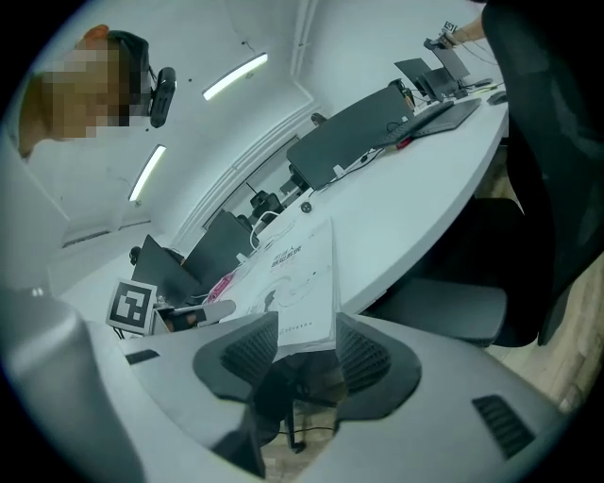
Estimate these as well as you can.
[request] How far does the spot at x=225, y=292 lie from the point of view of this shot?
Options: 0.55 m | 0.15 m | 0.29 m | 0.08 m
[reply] 0.55 m
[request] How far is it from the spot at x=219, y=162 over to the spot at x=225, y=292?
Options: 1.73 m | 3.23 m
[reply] 3.23 m
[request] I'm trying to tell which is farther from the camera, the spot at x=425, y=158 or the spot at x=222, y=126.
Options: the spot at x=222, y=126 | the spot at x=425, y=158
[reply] the spot at x=222, y=126
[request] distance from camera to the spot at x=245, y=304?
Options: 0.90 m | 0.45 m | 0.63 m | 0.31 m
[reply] 0.31 m
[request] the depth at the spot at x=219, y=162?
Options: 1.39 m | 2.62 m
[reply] 2.62 m
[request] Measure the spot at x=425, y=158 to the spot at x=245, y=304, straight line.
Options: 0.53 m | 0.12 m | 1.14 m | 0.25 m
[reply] 0.53 m
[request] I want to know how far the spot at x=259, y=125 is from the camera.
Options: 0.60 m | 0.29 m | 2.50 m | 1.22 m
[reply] 2.50 m
